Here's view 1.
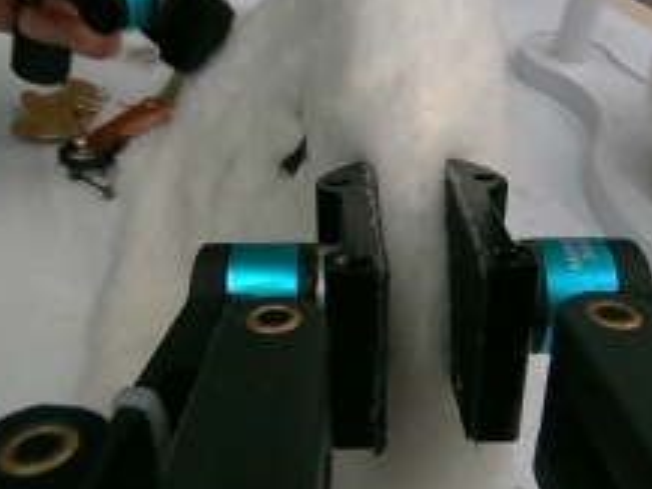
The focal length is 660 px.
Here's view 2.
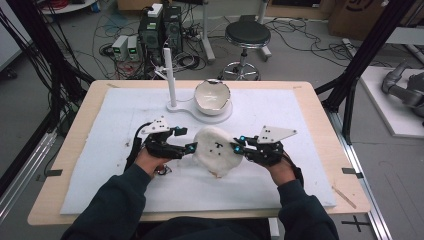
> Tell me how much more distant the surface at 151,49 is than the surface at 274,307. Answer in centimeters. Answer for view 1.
Approximately 31.1 cm.
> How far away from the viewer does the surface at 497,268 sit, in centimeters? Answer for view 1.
Approximately 8.6 cm.
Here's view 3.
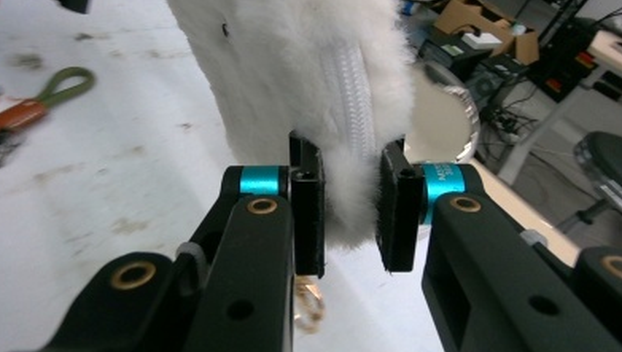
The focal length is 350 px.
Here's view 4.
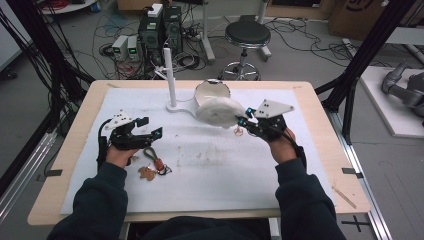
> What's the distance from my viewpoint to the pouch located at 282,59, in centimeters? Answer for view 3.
Approximately 9.8 cm.
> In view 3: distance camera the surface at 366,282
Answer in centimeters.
Approximately 27.2 cm.
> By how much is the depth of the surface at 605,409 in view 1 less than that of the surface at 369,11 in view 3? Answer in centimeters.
3.0 cm.
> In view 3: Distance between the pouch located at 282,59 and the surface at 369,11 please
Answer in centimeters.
Approximately 2.7 cm.
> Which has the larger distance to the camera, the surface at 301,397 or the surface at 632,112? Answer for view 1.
The surface at 632,112.
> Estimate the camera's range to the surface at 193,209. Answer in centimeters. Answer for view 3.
Approximately 27.1 cm.
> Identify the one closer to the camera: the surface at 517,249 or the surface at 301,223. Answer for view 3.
The surface at 517,249.
